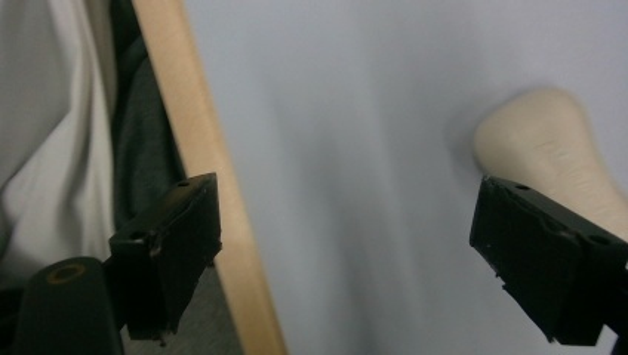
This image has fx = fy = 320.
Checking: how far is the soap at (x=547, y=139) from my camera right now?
5.5 inches
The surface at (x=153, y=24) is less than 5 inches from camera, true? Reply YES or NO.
NO
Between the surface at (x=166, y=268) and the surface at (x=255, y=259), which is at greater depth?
the surface at (x=255, y=259)
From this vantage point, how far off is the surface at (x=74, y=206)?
9.3 inches
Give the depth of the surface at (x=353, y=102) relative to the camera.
6.8 inches
